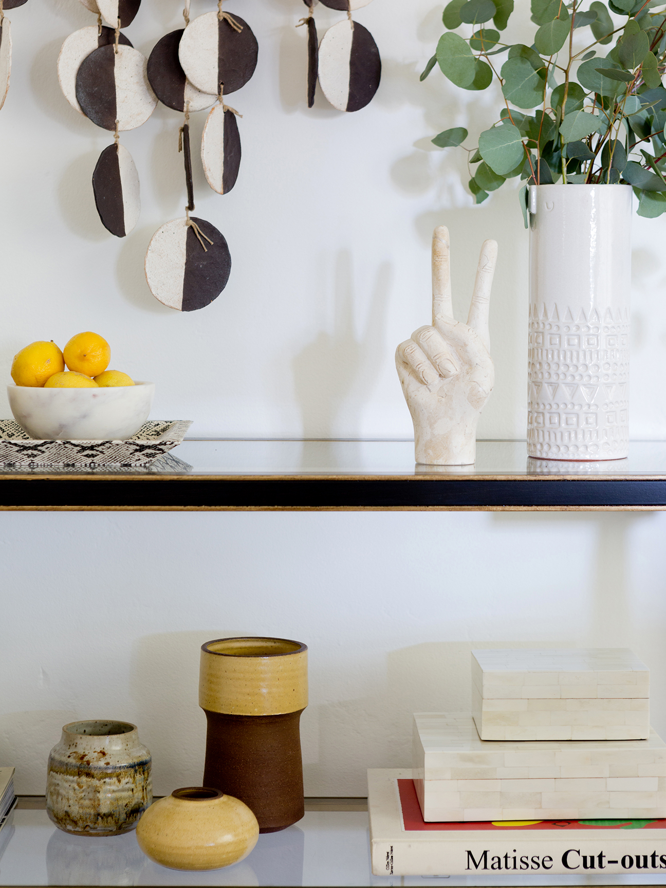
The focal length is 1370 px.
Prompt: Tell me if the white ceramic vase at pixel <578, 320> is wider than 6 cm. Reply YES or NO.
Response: YES

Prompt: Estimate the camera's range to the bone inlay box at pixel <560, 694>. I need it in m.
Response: 1.560 m

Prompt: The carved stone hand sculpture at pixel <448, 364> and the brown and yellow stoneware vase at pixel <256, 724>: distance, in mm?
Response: 469 mm

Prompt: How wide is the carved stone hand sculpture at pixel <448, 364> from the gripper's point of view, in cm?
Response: 10.8 cm

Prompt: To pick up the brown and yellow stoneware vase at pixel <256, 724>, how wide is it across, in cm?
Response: 10.5 cm

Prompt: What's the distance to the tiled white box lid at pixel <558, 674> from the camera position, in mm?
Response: 1562 mm

